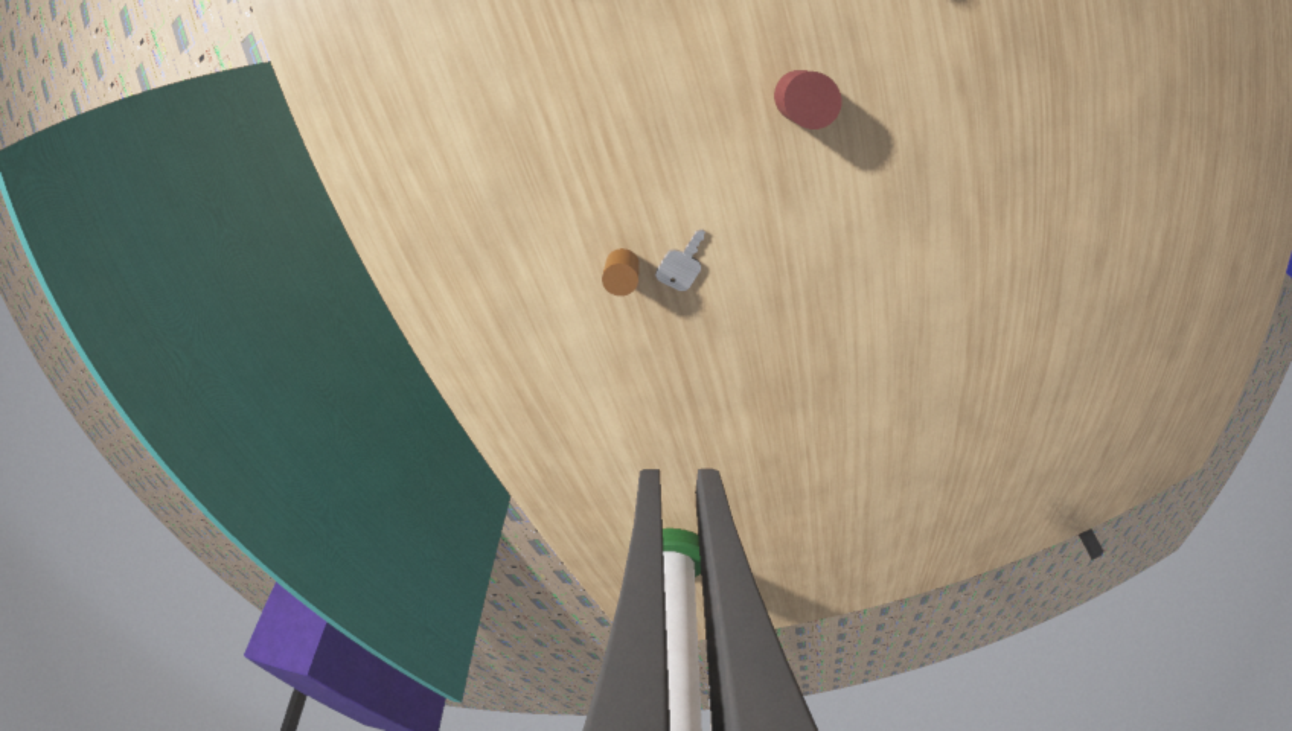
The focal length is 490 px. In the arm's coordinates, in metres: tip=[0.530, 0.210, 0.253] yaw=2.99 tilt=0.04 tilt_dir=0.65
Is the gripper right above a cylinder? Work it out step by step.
Cylinder: pixel (620, 273)
Where the gripper would land: (666, 208)
Gap right in the picture ~ -0.028 m
Gap up in the picture ~ -0.036 m
Picture right, in the arm's axes = (cos(yaw), sin(yaw)) = (cos(2.99), sin(2.99)) = (-0.989, 0.151)
Picture up, in the arm's axes = (-sin(yaw), cos(yaw)) = (-0.151, -0.989)
Move = gap right * picture right + gap up * picture up = -0.028 * (-0.989, 0.151) + (-0.036) * (-0.151, -0.989) = (0.033, 0.031) m
New position = tip + move = (0.530, 0.210) + (0.033, 0.031) = (0.563, 0.241) m
Length of the move = sqrt(0.033**2 + 0.031**2) = 0.045 m
Lined up (within 0.02 m)? 0.045 >= 0.02, so no
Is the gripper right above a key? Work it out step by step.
Key: pixel (681, 264)
Where the gripper would land: (666, 208)
Gap right in the picture ~ 0.012 m
Gap up in the picture ~ -0.038 m
Picture right, in the arm's axes = (cos(yaw), sin(yaw)) = (cos(2.99), sin(2.99)) = (-0.989, 0.151)
Picture up, in the arm's axes = (-sin(yaw), cos(yaw)) = (-0.151, -0.989)
Move = gap right * picture right + gap up * picture up = 0.012 * (-0.989, 0.151) + (-0.038) * (-0.151, -0.989) = (-0.006, 0.039) m
New position = tip + move = (0.530, 0.210) + (-0.006, 0.039) = (0.524, 0.249) m
Length of the move = sqrt((-0.006)**2 + 0.039**2) = 0.039 m
Lined up (within 0.02 m)? 0.039 >= 0.02, so no
